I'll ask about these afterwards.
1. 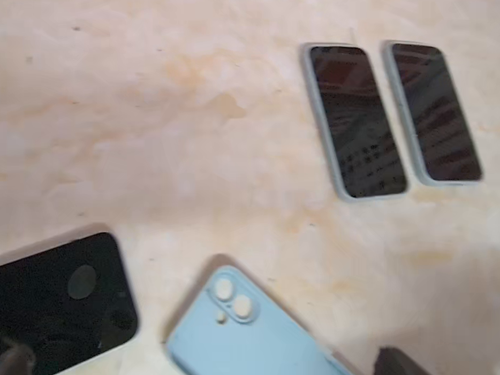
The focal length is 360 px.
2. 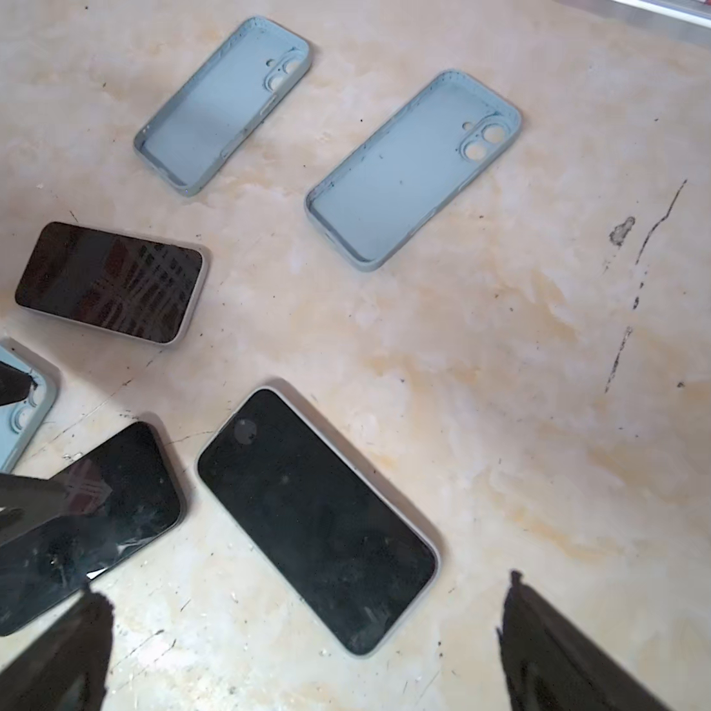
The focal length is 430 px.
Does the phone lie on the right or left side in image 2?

left

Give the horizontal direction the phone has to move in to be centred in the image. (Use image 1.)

left

